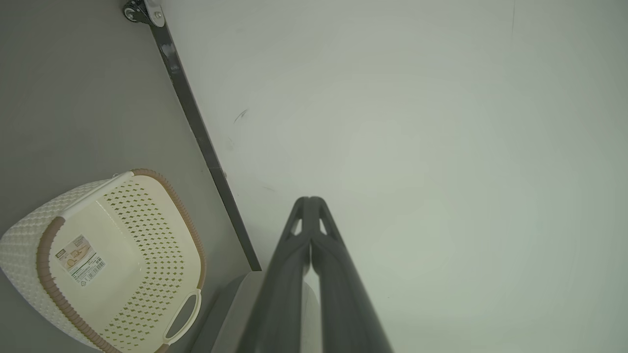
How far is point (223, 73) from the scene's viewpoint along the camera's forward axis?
2.149ft

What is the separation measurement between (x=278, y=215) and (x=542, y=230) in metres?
0.811

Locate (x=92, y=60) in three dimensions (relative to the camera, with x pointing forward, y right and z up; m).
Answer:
(0.479, -0.447, 0.224)

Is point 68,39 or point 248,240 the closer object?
point 68,39

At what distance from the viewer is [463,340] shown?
0.950 metres

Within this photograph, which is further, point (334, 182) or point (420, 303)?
point (420, 303)

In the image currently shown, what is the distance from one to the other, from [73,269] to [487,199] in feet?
3.100

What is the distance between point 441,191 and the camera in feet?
2.228

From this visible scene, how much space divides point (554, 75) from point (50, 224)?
0.911m

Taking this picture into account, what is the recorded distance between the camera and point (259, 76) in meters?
0.647

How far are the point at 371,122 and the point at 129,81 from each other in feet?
1.987

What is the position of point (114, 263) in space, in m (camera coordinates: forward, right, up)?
(0.476, -0.396, -0.193)

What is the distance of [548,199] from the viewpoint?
61.4cm

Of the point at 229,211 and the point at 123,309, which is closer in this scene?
the point at 123,309

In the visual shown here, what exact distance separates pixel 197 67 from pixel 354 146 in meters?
0.482

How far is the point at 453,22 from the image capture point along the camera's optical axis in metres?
0.512

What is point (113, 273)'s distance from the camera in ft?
1.533

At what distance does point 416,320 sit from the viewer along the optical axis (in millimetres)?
958

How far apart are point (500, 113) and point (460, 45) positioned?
187 mm

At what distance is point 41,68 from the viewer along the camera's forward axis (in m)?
0.388

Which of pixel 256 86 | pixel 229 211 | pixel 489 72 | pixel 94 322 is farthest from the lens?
pixel 229 211

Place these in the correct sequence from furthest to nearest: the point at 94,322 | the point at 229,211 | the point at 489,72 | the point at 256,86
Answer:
the point at 229,211, the point at 256,86, the point at 489,72, the point at 94,322

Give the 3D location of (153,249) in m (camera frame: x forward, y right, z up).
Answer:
(0.512, -0.336, -0.175)
